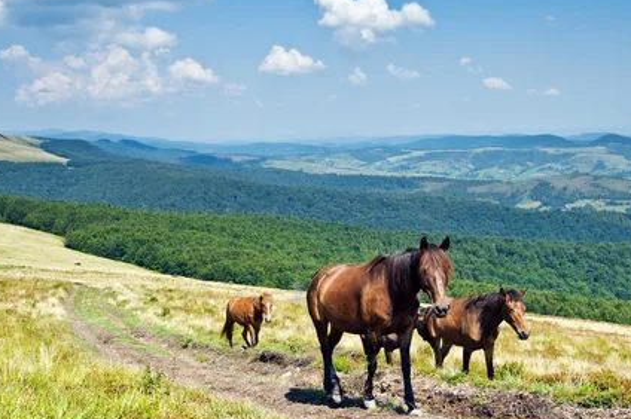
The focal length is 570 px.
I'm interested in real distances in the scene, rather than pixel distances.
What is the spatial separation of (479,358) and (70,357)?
1231 centimetres

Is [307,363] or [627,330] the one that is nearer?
[307,363]

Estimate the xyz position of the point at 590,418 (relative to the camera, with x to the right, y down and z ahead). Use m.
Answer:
(4.62, 3.53, 9.65)

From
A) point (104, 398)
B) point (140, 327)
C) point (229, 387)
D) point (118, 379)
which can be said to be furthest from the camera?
point (140, 327)

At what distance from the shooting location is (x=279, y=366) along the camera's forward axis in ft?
53.9

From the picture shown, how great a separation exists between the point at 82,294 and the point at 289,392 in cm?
3415

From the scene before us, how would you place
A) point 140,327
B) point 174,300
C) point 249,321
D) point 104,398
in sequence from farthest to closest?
point 174,300 → point 140,327 → point 249,321 → point 104,398

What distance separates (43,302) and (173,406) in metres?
30.0

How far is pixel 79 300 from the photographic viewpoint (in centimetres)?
3815

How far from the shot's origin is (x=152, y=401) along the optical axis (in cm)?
748

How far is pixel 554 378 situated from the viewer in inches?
491

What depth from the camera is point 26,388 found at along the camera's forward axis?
305 inches

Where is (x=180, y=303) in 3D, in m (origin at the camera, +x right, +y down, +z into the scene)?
(-8.08, 5.69, 33.92)

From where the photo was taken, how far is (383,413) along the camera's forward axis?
410 inches

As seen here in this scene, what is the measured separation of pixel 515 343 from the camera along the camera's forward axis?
2422 cm

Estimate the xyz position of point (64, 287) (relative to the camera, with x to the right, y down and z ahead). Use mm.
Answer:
(-19682, 6173, 44275)

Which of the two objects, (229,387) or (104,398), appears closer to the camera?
(104,398)

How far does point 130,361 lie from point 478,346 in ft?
32.7

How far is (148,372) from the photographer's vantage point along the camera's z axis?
928 cm

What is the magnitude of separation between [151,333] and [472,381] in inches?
598

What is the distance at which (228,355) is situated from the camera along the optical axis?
18550 millimetres

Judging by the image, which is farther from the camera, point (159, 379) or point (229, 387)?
point (229, 387)

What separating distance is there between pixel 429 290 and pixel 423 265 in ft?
1.49
